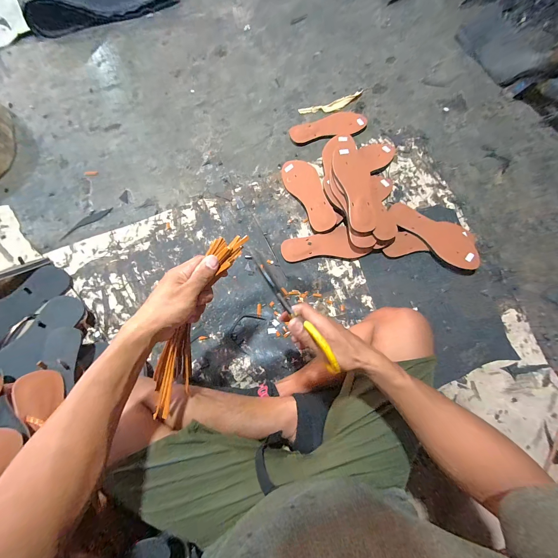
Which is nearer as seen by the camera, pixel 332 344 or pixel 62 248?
pixel 332 344

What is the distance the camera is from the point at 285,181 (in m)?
0.717

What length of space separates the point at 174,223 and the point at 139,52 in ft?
2.484

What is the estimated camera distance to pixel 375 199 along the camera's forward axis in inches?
25.74

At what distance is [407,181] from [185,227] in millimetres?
642

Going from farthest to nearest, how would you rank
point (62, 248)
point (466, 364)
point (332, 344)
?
point (62, 248)
point (466, 364)
point (332, 344)

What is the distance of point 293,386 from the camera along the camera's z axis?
51.6 centimetres

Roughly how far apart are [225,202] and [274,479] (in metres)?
0.641

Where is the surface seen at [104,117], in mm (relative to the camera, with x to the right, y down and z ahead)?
(-579, -535, 829)

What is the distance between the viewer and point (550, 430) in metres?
0.564

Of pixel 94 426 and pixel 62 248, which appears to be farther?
pixel 62 248

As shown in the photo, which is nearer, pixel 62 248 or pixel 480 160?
pixel 62 248

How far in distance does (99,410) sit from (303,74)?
43.13 inches

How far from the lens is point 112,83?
88.6cm

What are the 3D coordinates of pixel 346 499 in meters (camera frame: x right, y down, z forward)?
(0.081, 0.265, 0.300)

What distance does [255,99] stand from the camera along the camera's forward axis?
851 millimetres

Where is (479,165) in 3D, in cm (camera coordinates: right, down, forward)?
(62.6, -35.3, 77.8)

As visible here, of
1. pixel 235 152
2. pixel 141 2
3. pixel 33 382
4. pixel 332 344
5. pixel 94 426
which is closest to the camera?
pixel 94 426

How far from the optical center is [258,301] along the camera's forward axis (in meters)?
0.637

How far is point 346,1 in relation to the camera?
0.972 meters

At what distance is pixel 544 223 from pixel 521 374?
0.473 metres

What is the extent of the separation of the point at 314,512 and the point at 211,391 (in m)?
0.259

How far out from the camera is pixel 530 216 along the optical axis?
77.7 centimetres
